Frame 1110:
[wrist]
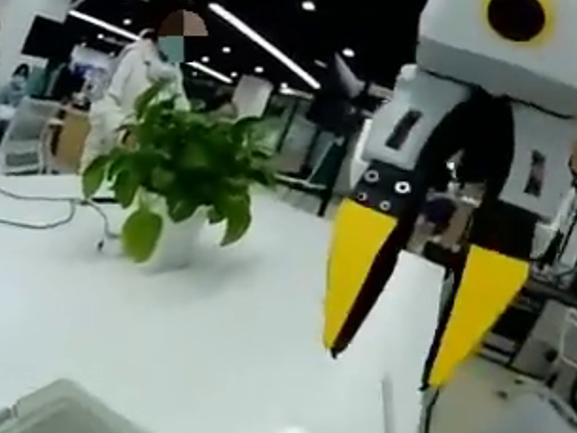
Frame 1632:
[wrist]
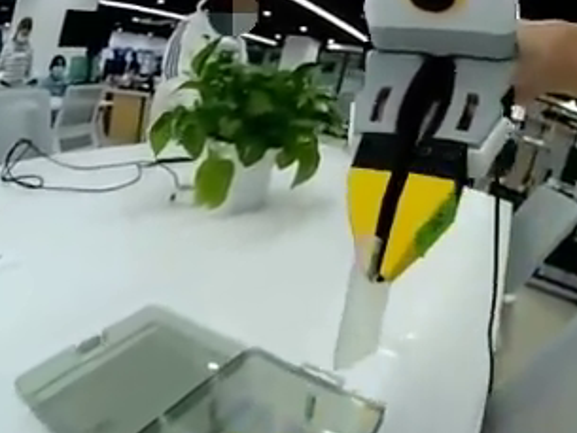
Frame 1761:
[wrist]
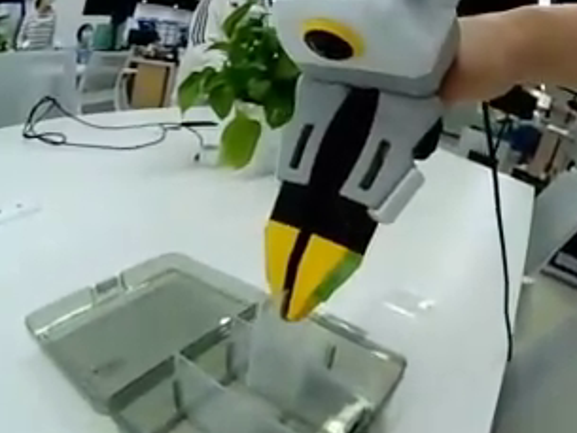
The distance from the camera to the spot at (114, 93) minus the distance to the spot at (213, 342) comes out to 252.6 cm.
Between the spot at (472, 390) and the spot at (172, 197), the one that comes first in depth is the spot at (472, 390).
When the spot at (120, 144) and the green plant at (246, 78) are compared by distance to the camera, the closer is the green plant at (246, 78).
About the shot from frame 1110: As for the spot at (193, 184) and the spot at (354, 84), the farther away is the spot at (354, 84).
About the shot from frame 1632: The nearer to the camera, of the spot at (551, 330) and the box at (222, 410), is the box at (222, 410).
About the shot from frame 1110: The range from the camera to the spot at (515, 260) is 10.9 cm.
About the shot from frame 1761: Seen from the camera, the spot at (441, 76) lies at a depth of 17.3 cm.
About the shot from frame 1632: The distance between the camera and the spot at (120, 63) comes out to 478.4 cm.
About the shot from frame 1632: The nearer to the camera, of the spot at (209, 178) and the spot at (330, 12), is the spot at (209, 178).
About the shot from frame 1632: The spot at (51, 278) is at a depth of 43.0 cm.
